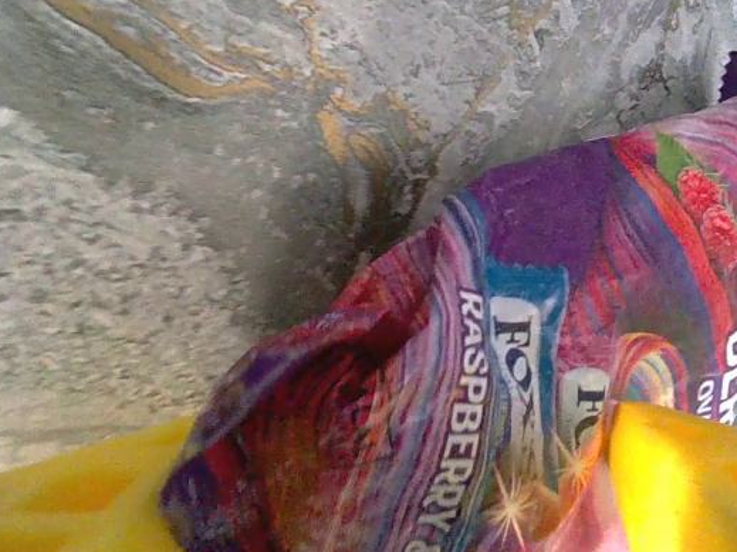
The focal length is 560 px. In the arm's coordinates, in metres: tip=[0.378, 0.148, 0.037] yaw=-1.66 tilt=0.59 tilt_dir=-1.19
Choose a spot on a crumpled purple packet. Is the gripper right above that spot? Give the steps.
Crumpled purple packet: pixel (564, 351)
Going straight down, the gripper lands at: (429, 433)
Offset right in the picture ~ 0.012 m
Offset up in the picture ~ 0.018 m
Picture right, in the arm's axes = (cos(yaw), sin(yaw)) = (cos(-1.66), sin(-1.66)) = (-0.089, -0.996)
Picture up, in the arm's axes = (-sin(yaw), cos(yaw)) = (0.996, -0.089)
Move = offset right * picture right + offset up * picture up = 0.012 * (-0.089, -0.996) + 0.018 * (0.996, -0.089) = (0.017, -0.014) m
New position = tip + move = (0.378, 0.148) + (0.017, -0.014) = (0.395, 0.134) m
Length of the move = sqrt(0.017**2 + (-0.014)**2) = 0.022 m
Lined up (within 0.02 m)? 0.022 >= 0.02, so no
